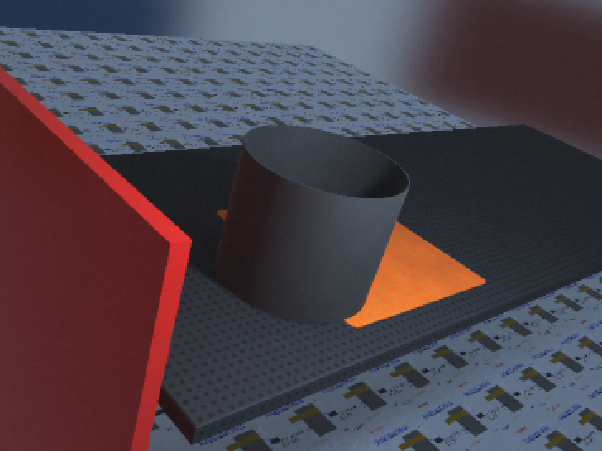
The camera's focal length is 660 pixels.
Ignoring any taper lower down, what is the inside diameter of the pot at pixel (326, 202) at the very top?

about 232 mm

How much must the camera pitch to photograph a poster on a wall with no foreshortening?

about 26 deg

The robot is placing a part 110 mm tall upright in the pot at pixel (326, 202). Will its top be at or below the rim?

yes

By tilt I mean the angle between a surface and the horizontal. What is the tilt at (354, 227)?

about 90 deg

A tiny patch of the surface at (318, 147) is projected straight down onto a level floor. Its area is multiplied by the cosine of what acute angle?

about 90 deg

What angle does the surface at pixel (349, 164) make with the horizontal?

about 90 deg

